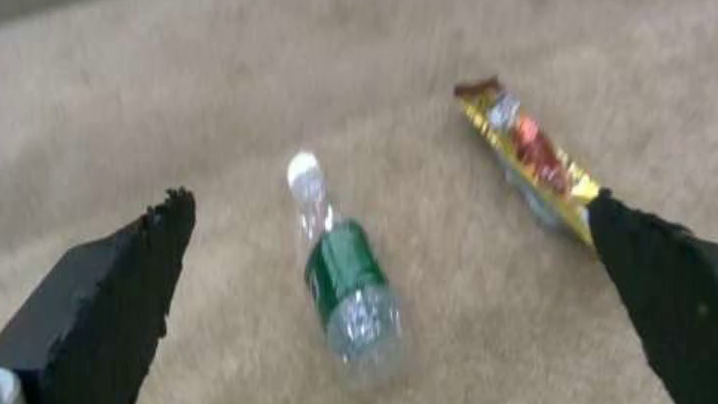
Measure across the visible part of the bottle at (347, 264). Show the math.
Actual span ≈ 5.8 cm
Edges: (305, 280), (373, 256)
Span in the image = sqrt((373 - 305)^2 + (280 - 256)^2) = 72 px
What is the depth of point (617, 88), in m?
0.531
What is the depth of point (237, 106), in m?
0.564
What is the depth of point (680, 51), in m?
0.551
